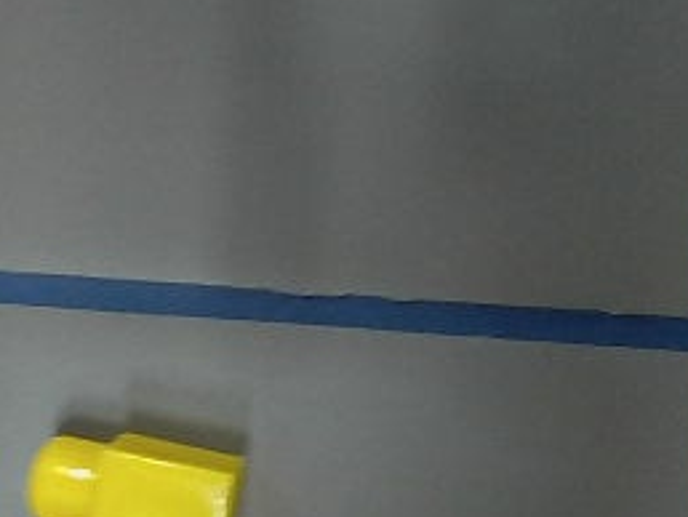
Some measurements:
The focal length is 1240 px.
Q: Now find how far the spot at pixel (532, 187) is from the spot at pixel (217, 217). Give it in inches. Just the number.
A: 3.7
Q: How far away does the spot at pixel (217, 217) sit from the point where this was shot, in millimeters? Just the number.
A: 367
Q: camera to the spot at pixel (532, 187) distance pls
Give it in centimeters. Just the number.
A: 36.8
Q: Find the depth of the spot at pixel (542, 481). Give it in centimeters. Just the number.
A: 36.7
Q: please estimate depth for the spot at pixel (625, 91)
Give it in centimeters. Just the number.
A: 36.8
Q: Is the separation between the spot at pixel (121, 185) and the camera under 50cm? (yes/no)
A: yes
